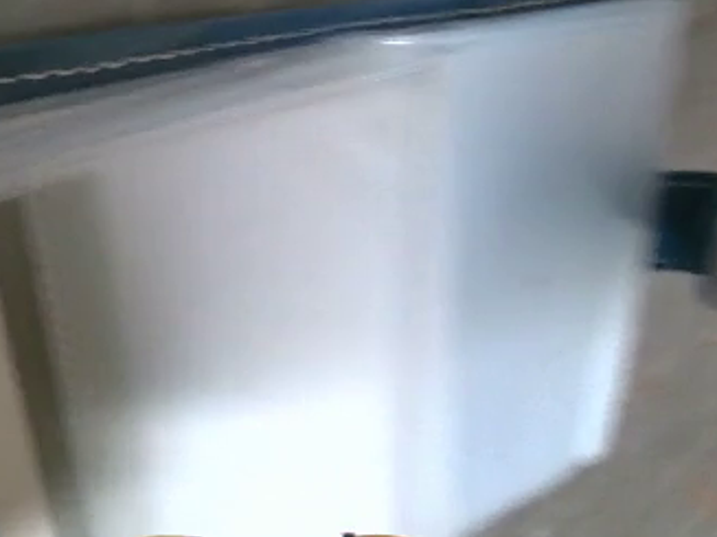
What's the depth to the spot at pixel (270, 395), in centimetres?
11.5
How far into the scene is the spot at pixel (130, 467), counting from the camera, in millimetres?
102
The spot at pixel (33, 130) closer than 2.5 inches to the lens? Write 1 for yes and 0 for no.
0
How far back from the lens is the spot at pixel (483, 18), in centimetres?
12.8
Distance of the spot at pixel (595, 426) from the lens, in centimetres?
19.0
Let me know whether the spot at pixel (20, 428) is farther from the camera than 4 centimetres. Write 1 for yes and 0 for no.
1
